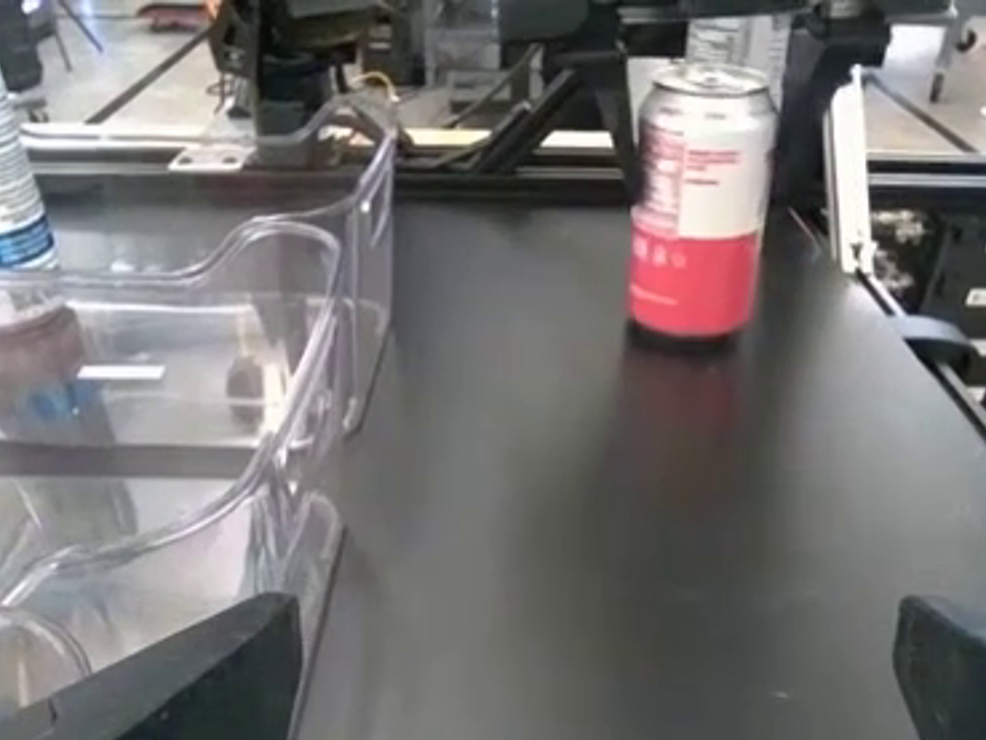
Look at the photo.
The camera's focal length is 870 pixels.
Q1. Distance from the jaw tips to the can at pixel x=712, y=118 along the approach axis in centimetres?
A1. 32.9

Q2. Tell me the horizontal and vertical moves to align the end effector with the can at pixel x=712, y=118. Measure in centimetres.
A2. right 7.0; up 8.0

